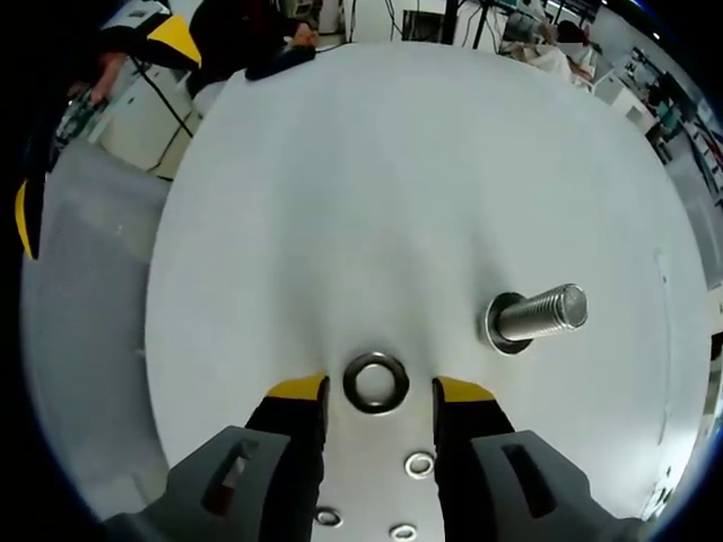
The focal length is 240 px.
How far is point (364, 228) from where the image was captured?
144 millimetres

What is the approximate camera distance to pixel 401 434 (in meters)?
0.108

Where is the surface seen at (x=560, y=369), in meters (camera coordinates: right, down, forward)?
(0.126, 0.062, 0.112)

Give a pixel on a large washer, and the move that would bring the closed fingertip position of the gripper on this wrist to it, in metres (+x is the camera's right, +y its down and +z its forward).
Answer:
(376, 382), offset (0.000, -0.006, -0.008)

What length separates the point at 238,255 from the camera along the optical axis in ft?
0.466

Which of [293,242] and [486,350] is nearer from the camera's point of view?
[486,350]

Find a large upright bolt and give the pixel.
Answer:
(538,316)

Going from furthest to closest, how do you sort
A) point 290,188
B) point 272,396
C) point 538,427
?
1. point 290,188
2. point 538,427
3. point 272,396

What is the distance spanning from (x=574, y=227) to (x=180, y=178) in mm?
367

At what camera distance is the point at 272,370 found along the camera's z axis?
0.395 feet

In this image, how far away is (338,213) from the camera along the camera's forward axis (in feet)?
0.485

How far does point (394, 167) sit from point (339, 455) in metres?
0.188

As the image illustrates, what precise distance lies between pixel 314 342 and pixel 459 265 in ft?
0.307

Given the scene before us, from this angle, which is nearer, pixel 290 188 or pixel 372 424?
pixel 372 424

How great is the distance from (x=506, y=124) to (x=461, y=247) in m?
0.164

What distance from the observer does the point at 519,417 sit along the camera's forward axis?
10.6 centimetres

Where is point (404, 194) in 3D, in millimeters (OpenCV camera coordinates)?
(23, -54, 151)

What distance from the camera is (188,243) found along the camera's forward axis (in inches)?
5.81

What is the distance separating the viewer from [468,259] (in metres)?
0.136
